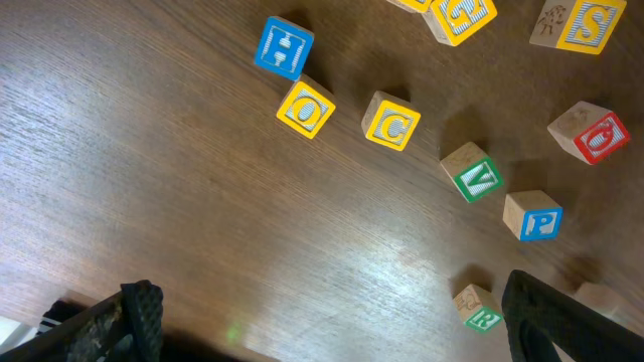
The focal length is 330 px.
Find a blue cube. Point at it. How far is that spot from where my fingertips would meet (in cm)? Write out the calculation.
Where the fingertips would meet: pixel (319, 297), depth ≈ 9.5 cm
Blue cube: pixel (287, 39), depth ≈ 20.0 cm
Forward = object depth − fingertip depth = 20.0 − 9.5 = 10.5 cm
Right of the fingertips ≈ -2.1 cm
Down from the fingertips ≈ -12.1 cm
Total distance = √(forward² + right² + down²) = √(10.5² + (-2.1)² + (-12.1)²) = 16.2 cm
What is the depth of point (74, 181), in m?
0.28
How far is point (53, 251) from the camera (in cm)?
31.8
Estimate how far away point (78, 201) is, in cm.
29.1
